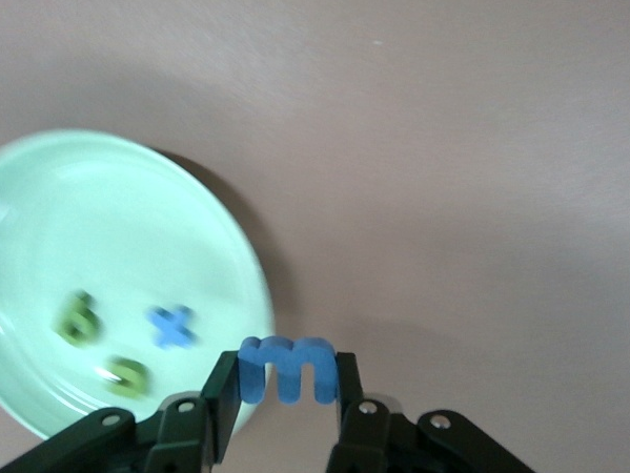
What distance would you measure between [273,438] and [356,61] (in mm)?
230

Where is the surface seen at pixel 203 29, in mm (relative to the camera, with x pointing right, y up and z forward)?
(-58, 108, 211)

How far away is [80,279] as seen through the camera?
250 millimetres

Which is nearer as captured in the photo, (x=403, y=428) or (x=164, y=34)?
(x=403, y=428)

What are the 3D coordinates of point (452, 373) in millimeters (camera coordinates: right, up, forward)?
(79, -79, 234)

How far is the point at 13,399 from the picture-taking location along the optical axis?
0.832 ft

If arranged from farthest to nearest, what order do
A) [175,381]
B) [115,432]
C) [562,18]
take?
1. [175,381]
2. [562,18]
3. [115,432]

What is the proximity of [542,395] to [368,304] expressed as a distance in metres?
0.111

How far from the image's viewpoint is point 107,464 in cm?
10.2

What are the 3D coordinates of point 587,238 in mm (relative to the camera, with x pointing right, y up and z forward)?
(140, -1, 209)

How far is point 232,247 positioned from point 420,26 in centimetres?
14.8

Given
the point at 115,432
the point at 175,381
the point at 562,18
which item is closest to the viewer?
the point at 115,432

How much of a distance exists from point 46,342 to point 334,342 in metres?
0.188

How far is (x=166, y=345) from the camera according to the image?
24.6 centimetres

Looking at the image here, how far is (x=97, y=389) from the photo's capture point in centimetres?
26.4

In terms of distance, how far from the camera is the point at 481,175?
0.209 m

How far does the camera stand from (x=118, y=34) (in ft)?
0.715

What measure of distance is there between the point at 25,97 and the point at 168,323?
15.5cm

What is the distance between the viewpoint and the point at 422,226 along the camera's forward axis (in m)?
0.218

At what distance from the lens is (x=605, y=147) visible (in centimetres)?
19.8

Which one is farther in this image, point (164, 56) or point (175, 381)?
point (175, 381)

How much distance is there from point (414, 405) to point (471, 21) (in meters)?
0.209
